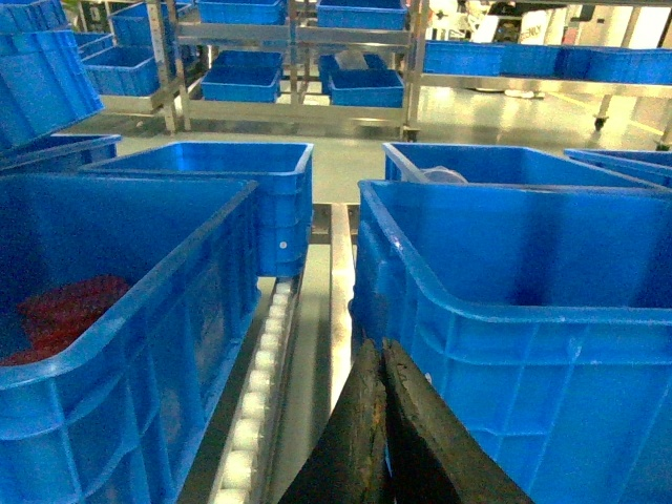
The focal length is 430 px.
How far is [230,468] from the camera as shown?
0.34m

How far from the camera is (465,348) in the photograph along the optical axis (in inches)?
8.53

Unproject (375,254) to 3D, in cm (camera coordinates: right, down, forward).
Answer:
(2.3, -0.5, 33.4)

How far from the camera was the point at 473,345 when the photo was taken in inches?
8.50

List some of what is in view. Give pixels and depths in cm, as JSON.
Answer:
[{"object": "box", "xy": [525, 316], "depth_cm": 20.6}, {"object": "roller track", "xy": [264, 399], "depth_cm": 41.3}]

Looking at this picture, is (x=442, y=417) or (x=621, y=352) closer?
(x=442, y=417)

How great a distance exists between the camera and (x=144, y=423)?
246mm

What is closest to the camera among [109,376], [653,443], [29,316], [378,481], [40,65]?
[378,481]

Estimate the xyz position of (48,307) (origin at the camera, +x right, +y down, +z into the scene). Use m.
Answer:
(-0.341, 0.052, 0.483)

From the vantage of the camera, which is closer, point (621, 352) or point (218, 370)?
point (621, 352)

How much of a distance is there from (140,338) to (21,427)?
7.4 centimetres

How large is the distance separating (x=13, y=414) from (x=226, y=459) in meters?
0.22

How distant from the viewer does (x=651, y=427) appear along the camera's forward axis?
250mm

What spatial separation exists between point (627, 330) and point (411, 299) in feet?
0.38

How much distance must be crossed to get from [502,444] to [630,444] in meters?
0.08

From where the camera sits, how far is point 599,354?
223 millimetres

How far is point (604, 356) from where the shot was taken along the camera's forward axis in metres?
0.23

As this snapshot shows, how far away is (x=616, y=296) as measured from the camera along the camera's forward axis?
58.6cm
